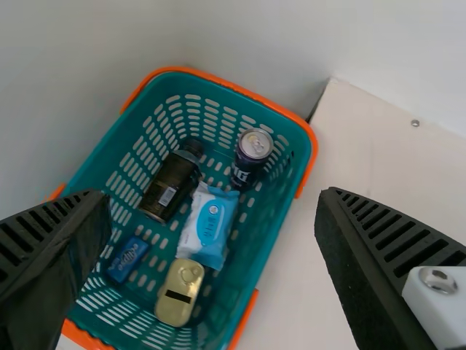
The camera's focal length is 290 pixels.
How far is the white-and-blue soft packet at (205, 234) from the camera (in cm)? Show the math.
Actual span ≈ 13.7 cm
Opposite edges: (198, 261), (219, 189)
Apparent span = √((219 − 198)² + (261 − 189)²) = 75 px
Distance from the camera = focal length × actual span ÷ apparent span = 290 × 13.7 ÷ 75 = 53.0 cm
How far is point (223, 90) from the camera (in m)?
0.45
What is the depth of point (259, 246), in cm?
35.7
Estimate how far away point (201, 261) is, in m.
0.49
